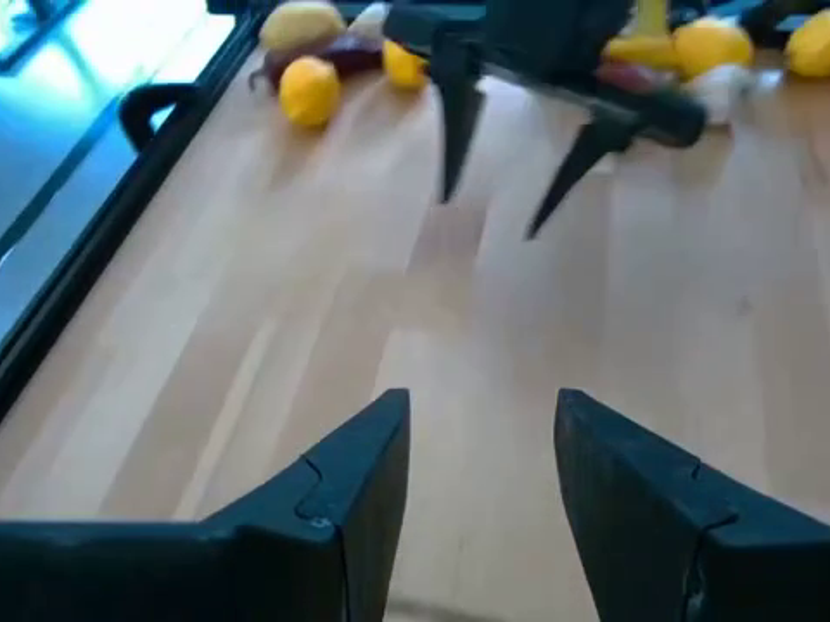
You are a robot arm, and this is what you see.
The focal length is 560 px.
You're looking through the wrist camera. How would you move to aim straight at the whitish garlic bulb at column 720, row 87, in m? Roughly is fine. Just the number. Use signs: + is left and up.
(-0.22, +0.08)

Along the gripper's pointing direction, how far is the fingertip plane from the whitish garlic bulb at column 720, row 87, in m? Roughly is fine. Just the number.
0.38

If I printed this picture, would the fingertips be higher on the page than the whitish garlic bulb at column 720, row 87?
no

